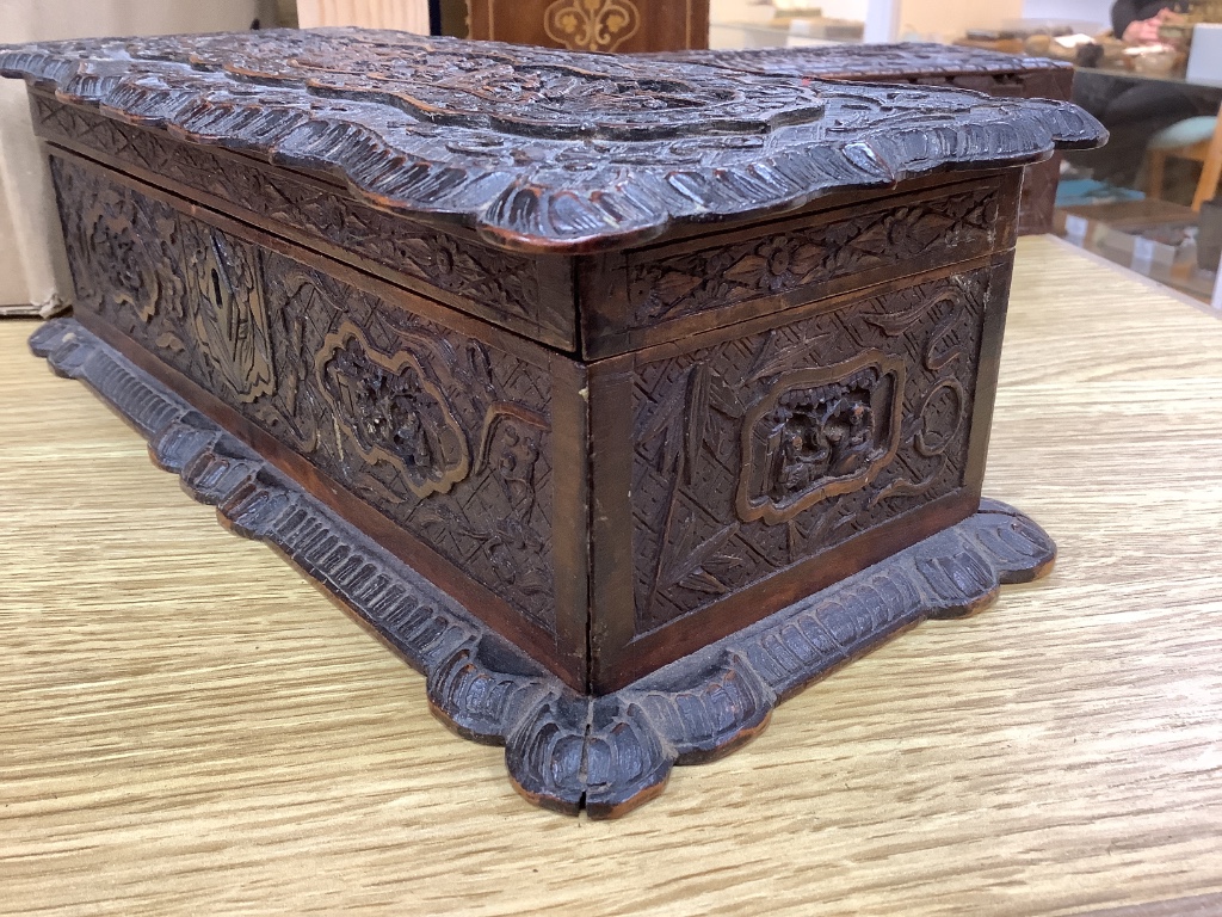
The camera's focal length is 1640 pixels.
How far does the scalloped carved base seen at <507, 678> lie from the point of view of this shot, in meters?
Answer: About 0.622 meters
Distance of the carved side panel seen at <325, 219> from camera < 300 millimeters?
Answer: No
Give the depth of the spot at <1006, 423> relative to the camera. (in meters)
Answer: About 0.901 meters
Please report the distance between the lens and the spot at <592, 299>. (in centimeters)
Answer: About 55.1 centimeters
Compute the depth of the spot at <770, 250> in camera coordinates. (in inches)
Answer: About 23.3 inches
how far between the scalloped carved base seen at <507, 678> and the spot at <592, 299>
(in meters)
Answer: About 0.158 meters
